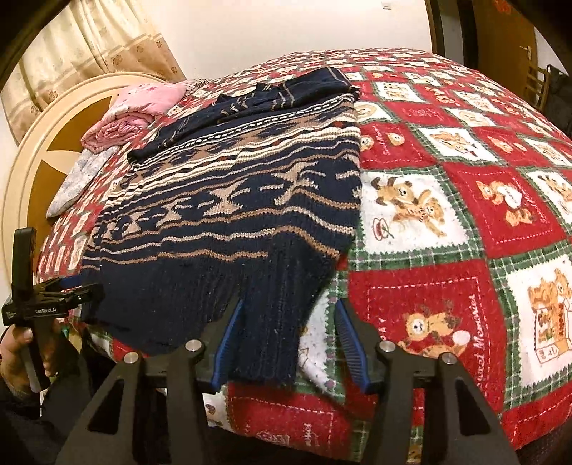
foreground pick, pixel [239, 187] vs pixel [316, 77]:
pixel [239, 187]
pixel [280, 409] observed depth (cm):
12.1
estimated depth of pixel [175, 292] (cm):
16.9
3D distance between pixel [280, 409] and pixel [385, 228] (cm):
15.1
